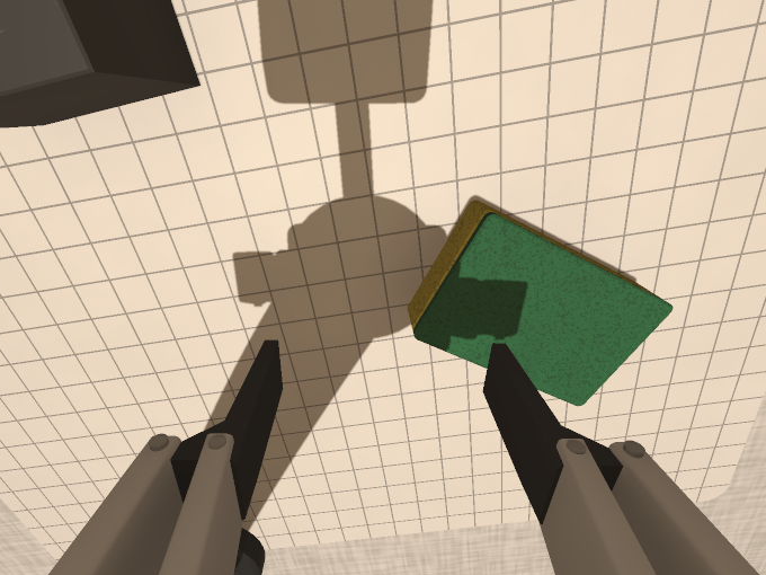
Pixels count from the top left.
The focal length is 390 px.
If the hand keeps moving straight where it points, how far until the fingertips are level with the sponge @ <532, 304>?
About 43 mm.
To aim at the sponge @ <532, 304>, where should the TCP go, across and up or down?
Right by 74 mm and up by 6 mm.
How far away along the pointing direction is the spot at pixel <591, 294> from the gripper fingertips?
About 43 mm.
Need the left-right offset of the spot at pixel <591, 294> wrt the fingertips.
Right by 102 mm.
